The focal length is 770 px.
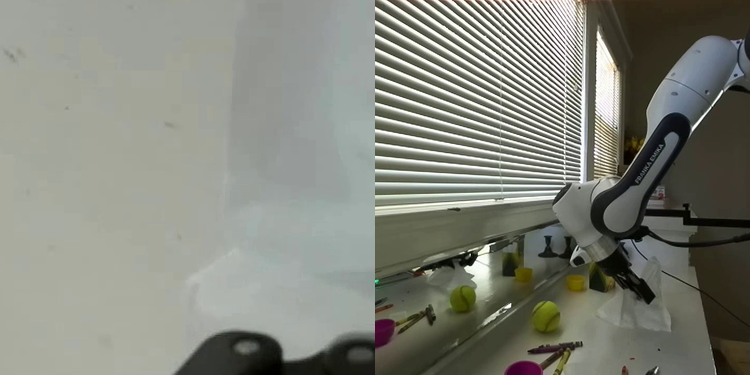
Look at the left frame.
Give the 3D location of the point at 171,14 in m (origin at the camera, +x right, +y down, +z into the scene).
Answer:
(-0.004, -0.052, 0.238)

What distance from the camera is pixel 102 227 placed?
0.214 m

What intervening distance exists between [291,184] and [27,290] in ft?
0.243

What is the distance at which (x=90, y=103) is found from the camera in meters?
0.229

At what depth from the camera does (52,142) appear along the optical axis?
226mm

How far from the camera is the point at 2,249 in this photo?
0.215m

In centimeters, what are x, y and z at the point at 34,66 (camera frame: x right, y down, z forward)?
(-4.3, -3.5, 23.6)

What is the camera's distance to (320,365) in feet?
0.394

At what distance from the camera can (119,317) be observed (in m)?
0.204

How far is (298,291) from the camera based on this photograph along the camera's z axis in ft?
0.644

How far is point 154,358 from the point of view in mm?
198

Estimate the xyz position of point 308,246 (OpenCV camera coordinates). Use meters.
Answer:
(0.031, 0.015, 0.194)

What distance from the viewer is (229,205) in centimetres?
20.9
